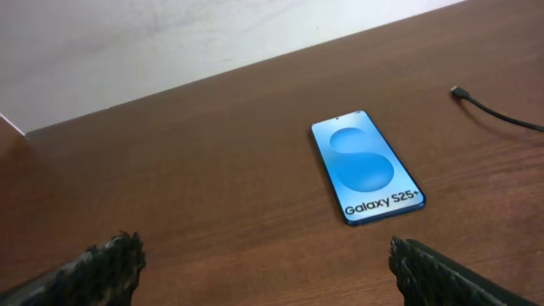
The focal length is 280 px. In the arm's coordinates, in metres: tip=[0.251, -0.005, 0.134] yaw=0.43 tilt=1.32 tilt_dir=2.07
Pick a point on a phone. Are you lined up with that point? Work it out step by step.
Phone: at (378, 191)
Going straight down, the gripper lands: below the image
Offset right in the image ≈ 0.069 m
Offset up in the image ≈ 0.127 m
Image right, in the arm's axes = (cos(yaw), sin(yaw)) = (cos(0.43), sin(0.43)) = (0.909, 0.417)
Image up, in the arm's axes = (-sin(yaw), cos(yaw)) = (-0.417, 0.909)
Move = offset right × image right + offset up × image up = 0.069 × (0.909, 0.417) + 0.127 × (-0.417, 0.909) = (0.010, 0.144) m
Goal = tip + move = (0.251, -0.005) + (0.010, 0.144) = (0.261, 0.139) m
Length of the move = √(0.010² + 0.144²) = 0.144 m
Lined up (within 0.02 m)? 0.144 ≥ 0.02, so no
